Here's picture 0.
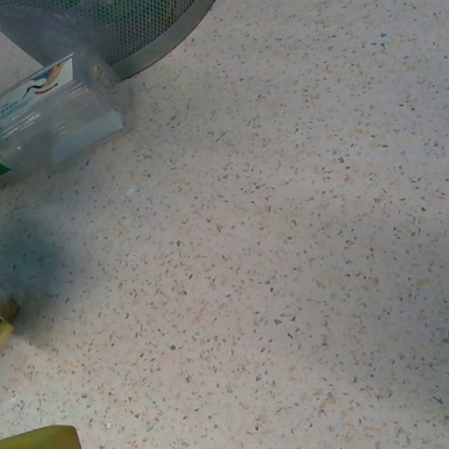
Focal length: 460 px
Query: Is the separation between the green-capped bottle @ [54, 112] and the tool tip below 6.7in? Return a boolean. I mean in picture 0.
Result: false
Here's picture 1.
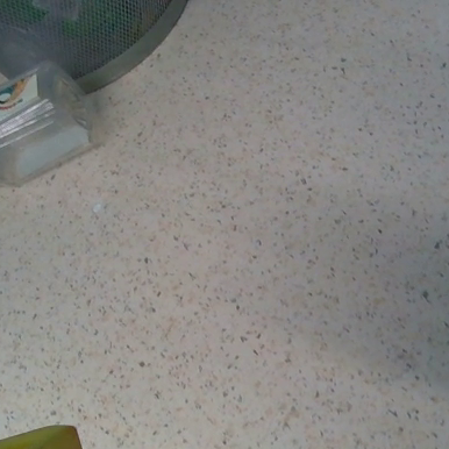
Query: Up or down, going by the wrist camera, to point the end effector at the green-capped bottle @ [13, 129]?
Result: up
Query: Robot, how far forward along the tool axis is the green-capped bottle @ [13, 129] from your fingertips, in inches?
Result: 11.3in
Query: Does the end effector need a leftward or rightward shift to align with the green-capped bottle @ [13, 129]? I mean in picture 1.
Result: left
